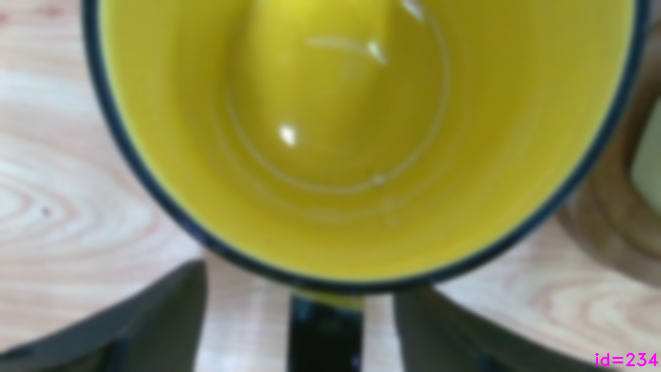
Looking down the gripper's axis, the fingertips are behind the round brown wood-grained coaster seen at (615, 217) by 2.1 centimetres.
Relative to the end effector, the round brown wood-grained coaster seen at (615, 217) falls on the right.
